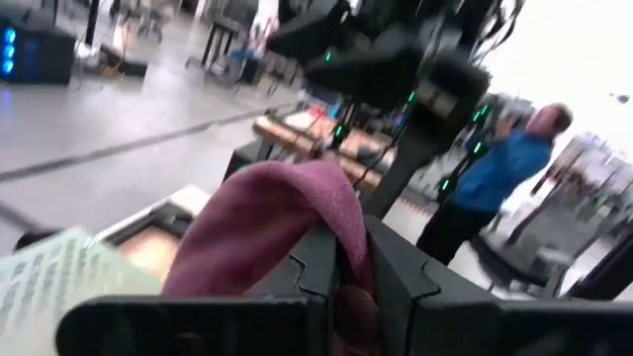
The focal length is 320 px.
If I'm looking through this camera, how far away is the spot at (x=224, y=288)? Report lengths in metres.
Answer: 0.107 metres
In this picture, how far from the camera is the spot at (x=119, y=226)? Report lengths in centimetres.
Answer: 57.9 centimetres
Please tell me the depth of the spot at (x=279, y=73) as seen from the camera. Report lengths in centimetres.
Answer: 564.2 centimetres
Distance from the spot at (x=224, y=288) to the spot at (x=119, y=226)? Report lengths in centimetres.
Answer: 57.9 centimetres
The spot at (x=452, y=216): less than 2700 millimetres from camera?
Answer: yes
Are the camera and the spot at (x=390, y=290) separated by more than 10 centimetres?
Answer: no
